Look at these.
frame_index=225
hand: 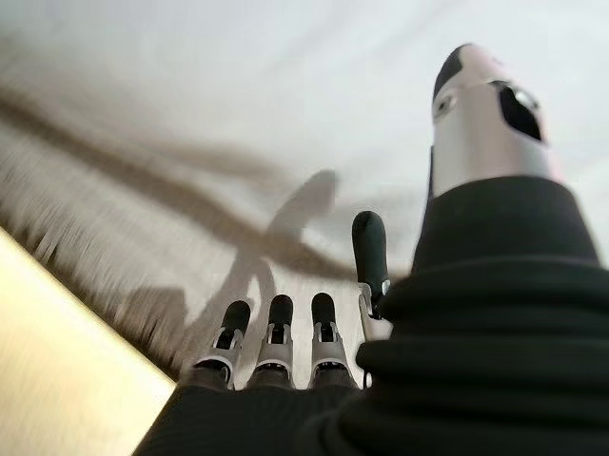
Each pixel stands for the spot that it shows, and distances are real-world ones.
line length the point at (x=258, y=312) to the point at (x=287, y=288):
2.8 cm
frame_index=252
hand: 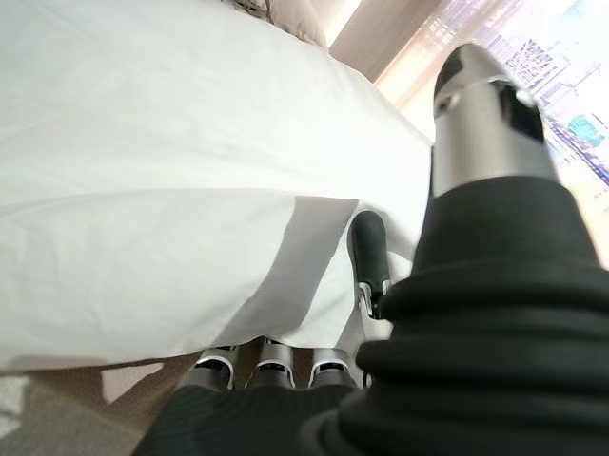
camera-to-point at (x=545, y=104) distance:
205.5 cm
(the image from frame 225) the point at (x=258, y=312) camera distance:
21.8 cm
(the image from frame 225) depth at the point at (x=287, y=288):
21.9 cm
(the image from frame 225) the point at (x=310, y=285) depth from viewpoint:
21.8 cm
